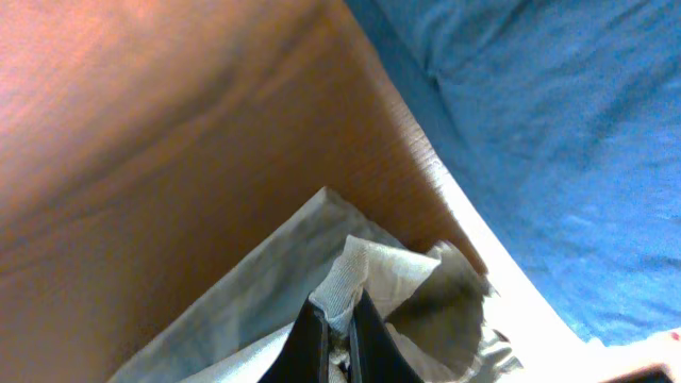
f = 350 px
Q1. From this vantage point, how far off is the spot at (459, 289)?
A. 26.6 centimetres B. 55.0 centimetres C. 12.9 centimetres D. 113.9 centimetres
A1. A

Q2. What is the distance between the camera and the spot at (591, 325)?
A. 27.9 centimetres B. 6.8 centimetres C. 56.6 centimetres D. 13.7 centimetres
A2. A

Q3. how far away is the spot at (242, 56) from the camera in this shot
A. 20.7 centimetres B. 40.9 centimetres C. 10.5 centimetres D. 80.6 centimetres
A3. A

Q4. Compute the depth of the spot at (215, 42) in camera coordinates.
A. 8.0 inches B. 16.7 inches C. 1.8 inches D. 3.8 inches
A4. A

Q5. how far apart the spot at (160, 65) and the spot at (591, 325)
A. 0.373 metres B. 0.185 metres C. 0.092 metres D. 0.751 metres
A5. A

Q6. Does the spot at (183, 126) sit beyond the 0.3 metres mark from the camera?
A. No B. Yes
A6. A

